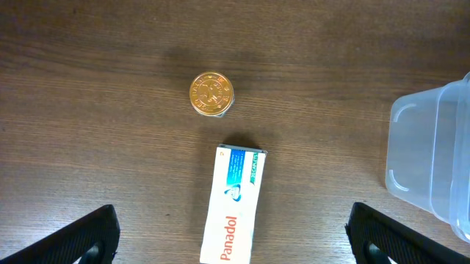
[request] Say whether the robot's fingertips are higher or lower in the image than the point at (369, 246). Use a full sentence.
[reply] The robot's fingertips are higher in the image.
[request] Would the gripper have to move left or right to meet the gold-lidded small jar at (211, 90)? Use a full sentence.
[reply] Relative to my fingers, the gold-lidded small jar at (211, 90) is on my left.
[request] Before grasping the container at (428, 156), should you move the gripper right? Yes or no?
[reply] yes
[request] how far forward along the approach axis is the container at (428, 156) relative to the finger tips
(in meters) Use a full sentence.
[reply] In the gripper's forward direction, the gap from the tips to the container at (428, 156) measures 0.10 meters.
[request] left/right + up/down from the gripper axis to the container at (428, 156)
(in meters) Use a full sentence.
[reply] To line the gripper up with the container at (428, 156) in its own frame, it should move 0.16 meters to the right and 0.03 meters down.
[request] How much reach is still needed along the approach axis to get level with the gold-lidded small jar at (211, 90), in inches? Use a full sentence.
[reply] In the pointing direction, the distance still to close between the jaws and the gold-lidded small jar at (211, 90) is 5 inches.
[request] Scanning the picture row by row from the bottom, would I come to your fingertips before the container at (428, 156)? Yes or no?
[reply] Yes.
